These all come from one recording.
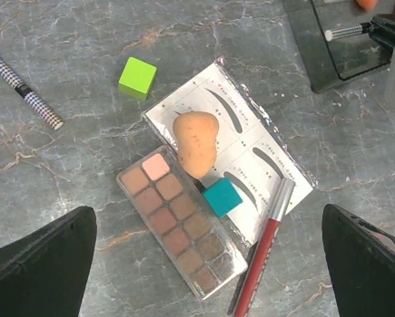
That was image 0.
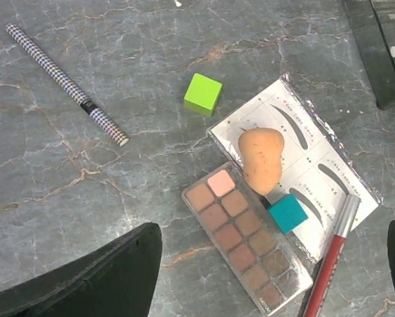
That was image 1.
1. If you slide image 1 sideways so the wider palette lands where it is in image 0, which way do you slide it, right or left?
Left.
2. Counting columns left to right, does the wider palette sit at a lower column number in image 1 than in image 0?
No.
